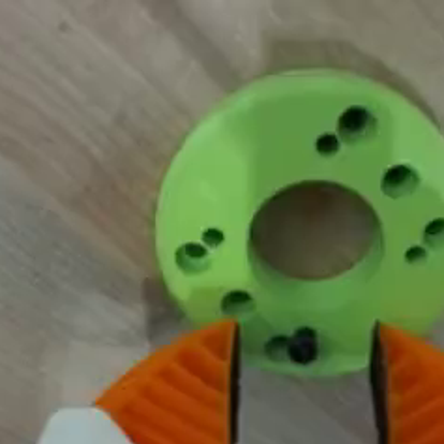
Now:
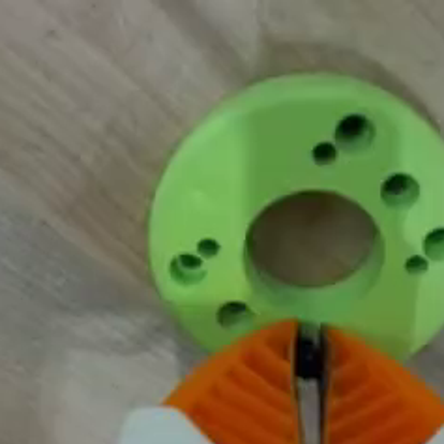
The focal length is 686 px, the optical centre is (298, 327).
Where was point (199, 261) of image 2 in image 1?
[204, 250]
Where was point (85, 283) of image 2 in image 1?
[90, 273]
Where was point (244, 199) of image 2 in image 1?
[248, 190]
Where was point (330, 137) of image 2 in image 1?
[333, 129]
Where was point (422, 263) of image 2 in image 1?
[421, 253]
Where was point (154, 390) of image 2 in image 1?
hidden
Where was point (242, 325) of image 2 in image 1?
[245, 314]
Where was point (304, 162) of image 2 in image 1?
[308, 153]
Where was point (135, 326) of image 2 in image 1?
[139, 316]
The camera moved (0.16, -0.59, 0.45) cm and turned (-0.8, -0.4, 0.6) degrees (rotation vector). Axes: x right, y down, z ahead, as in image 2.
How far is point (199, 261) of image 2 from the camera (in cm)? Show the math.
Match in image 1: (204, 250)
Lens distortion: small
With the camera's turn undone = (204, 250) rotated by (0.8, 0.4, -0.6) degrees = (208, 241)
Shift in y = 241 - 261 = -20 px
Pixels from centre = 241 - 327 = -86 px
Depth = (focal length * move down - pixels from centre * move ahead) / shift = (686 * (-0.59) - (-86) * 0.45) / (-20) = (-404.74 - (-38.7)) / (-20) = -366.04 / (-20) = 18.3 cm
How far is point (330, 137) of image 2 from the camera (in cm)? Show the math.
Match in image 1: (333, 129)
Lens distortion: small
With the camera's turn undone = (333, 129) rotated by (0.8, 0.4, -0.6) degrees = (336, 118)
Shift in y = 118 - 137 = -19 px
Pixels from centre = 118 - 327 = -209 px
Depth = (focal length * move down - pixels from centre * move ahead) / shift = (686 * (-0.59) - (-209) * 0.45) / (-19) = (-404.74 - (-94.05)) / (-19) = -310.69 / (-19) = 16.4 cm
